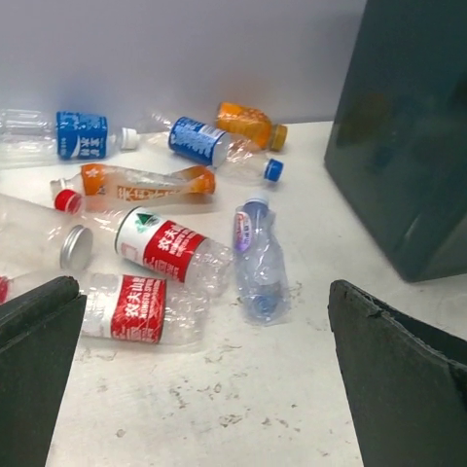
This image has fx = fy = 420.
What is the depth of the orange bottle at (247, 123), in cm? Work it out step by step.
Physical span ≈ 11.8 cm
Opposite edges: (218, 109), (284, 141)
Apparent span = √((284 - 218)² + (141 - 109)²) = 73 px
Depth = focal length · physical span / apparent span = 420 · 11.8 / 73 = 67.9 cm
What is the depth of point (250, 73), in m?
0.665
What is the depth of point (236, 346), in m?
0.449
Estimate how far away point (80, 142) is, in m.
0.598
